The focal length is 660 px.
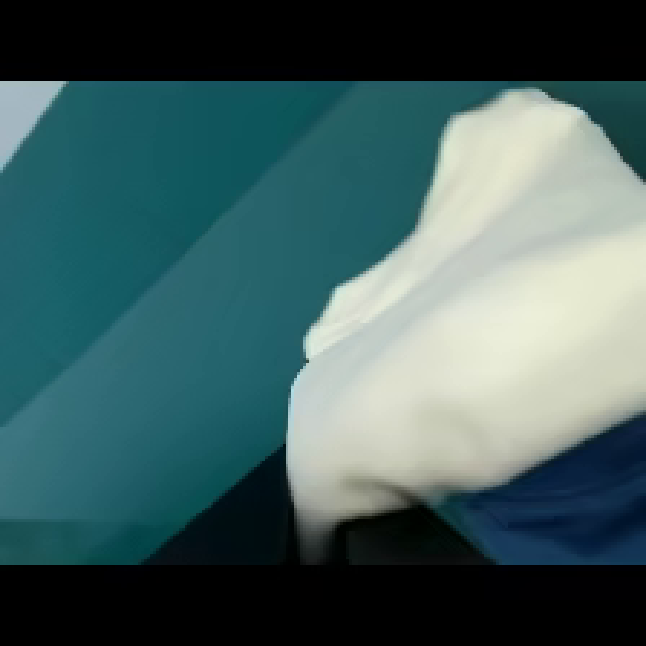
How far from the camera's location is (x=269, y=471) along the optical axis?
0.143 m

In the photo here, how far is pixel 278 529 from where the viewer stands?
0.408ft

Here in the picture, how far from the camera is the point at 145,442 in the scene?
563 mm

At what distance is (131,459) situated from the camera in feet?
1.865

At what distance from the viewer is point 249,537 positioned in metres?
0.111
